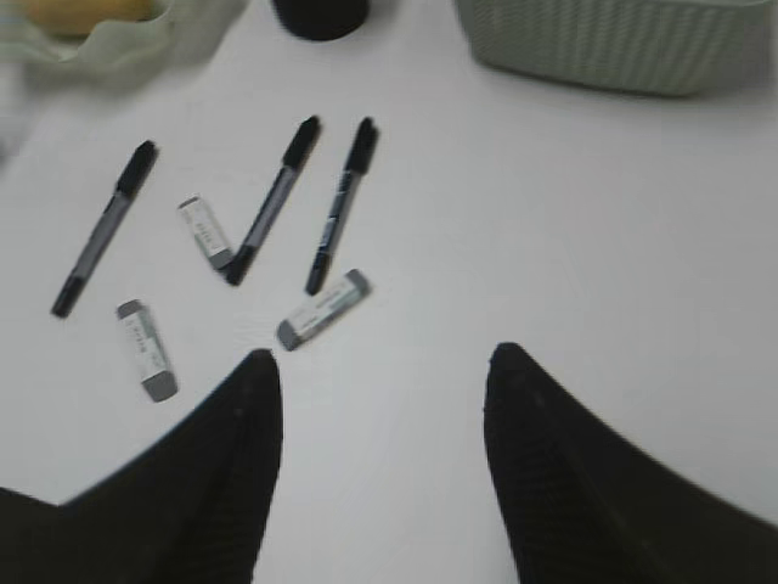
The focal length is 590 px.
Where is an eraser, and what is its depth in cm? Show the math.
Position in the image: (322, 309)
Edge pixels: (279, 341), (364, 278)
Size in pixels = sqrt((364 - 279)^2 + (341 - 278)^2) = 106 px
Real size ≈ 6.1 cm
Distance from the camera = focal length * real size / size in pixels = 590 * 6.1 / 106 = 34.0 cm
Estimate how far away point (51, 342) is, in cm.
36.0
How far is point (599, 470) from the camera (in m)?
0.077
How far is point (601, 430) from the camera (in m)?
0.088
